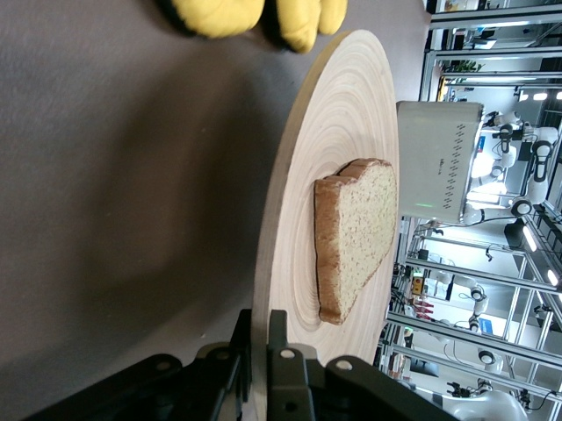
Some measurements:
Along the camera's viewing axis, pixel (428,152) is 70.6 cm out.
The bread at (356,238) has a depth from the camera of 22.6 cm.
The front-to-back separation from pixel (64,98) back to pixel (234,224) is 11.3 cm.
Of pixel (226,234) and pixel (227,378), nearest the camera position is pixel (227,378).
